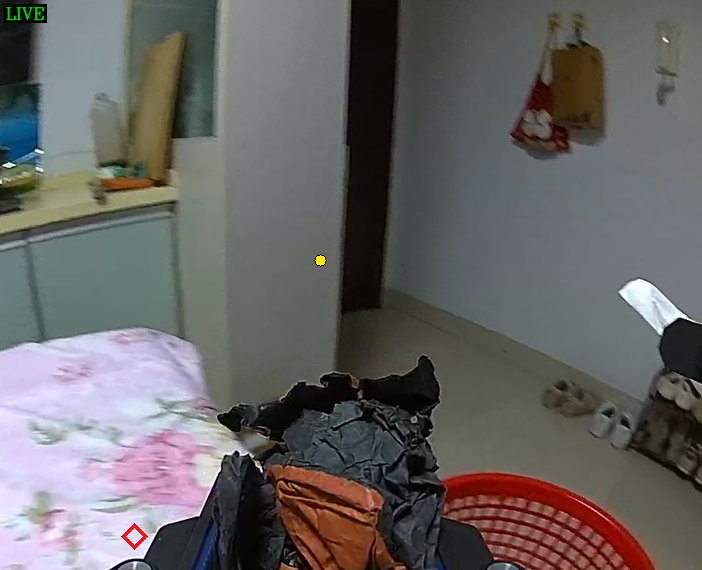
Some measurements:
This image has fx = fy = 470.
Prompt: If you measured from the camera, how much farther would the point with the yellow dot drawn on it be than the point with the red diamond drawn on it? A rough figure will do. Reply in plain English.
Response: The difference in camera distance, the point with the yellow dot drawn on it minus the point with the red diamond drawn on it, is 91 cm.

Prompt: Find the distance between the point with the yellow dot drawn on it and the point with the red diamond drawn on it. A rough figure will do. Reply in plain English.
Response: Straight-line distance, the point with the yellow dot drawn on it to the point with the red diamond drawn on it: 93 cm.

